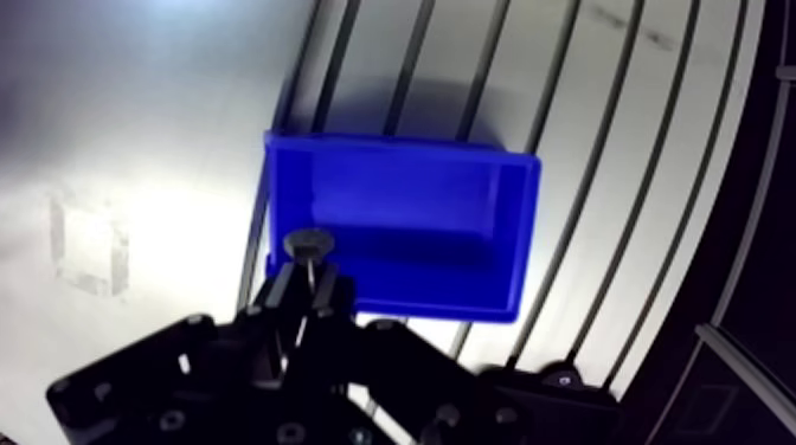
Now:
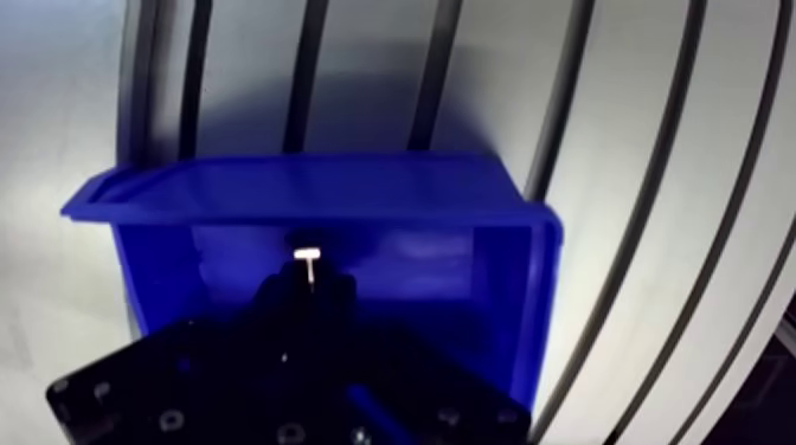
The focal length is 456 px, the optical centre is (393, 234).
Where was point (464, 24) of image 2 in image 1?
[492, 75]
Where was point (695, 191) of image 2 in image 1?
[618, 178]
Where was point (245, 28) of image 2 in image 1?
[369, 60]
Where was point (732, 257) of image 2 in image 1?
[645, 223]
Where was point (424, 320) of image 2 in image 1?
[453, 246]
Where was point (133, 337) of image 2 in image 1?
[243, 254]
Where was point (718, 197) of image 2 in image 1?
[632, 183]
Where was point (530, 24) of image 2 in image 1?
[526, 78]
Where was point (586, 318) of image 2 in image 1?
[551, 254]
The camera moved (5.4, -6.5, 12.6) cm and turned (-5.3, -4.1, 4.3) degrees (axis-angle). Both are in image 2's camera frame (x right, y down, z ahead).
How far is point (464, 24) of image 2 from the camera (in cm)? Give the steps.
In image 1: (492, 75)
Lens distortion: too large to triangulate
Depth ≈ 15.5 cm
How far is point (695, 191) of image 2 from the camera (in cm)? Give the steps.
In image 1: (618, 178)
Lens distortion: too large to triangulate
Depth ≈ 16.8 cm
